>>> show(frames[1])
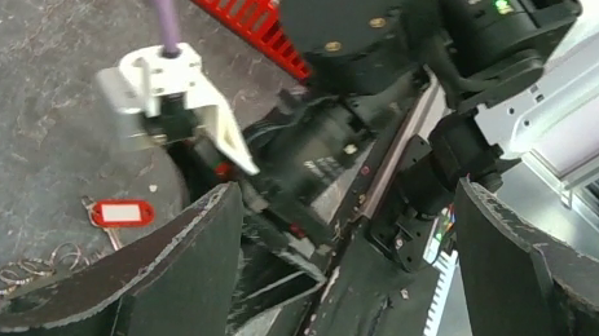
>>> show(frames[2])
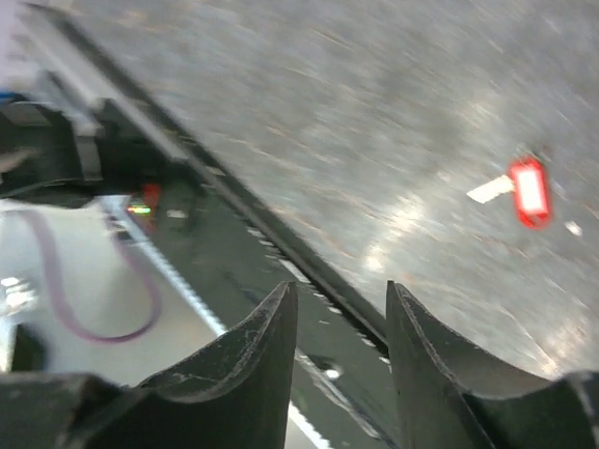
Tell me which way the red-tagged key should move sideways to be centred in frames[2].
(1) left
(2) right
1
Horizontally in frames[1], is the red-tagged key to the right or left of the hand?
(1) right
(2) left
2
